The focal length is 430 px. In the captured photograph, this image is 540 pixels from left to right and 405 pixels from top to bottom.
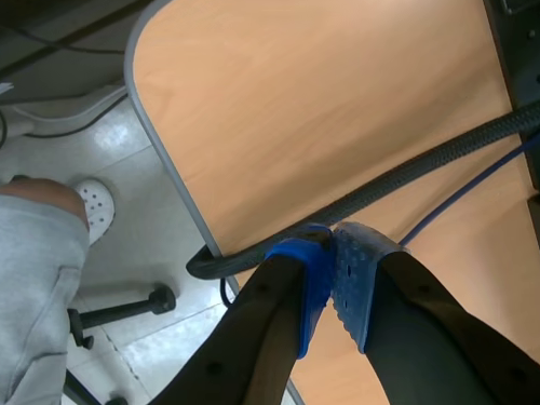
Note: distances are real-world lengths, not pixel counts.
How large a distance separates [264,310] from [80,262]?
0.607 metres

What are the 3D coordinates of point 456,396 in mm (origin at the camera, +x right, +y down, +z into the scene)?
(32, 34, 69)

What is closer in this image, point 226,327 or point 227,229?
point 226,327

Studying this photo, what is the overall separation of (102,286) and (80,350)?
0.210m

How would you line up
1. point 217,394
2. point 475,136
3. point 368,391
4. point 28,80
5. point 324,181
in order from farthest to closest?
point 28,80 → point 368,391 → point 324,181 → point 475,136 → point 217,394

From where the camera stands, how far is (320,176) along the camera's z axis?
12.09 inches

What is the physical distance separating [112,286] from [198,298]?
0.221 meters

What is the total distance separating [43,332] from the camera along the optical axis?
591mm

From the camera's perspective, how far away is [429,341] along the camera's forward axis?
7.8 cm

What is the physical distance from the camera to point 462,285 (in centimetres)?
32.8

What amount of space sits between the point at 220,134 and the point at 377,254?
216mm

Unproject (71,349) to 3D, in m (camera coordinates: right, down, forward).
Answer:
(-0.540, 0.402, 1.161)

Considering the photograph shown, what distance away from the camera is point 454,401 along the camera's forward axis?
0.070 m

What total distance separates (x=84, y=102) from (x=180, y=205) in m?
0.312

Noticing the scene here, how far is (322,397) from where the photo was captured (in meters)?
0.359

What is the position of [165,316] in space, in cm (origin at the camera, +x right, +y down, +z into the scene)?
(-27.6, 30.5, 112.9)

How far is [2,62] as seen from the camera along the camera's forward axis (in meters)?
0.509

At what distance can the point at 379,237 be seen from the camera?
0.376 ft

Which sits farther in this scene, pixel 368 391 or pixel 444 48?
pixel 368 391

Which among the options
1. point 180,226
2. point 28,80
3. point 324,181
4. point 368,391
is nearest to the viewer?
point 324,181

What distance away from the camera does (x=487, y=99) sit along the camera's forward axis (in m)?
0.290
